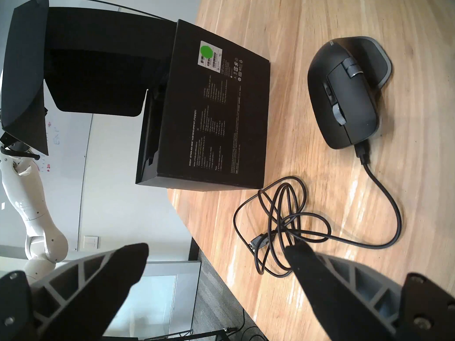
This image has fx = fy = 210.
Operator: Could you tell me the width of the black mouse at column 349, row 70? (in cm)
Robot: 6.7 cm
Operator: Please report the distance between the lens and the black mouse at column 349, row 70. (in cm)
Robot: 15.6 cm
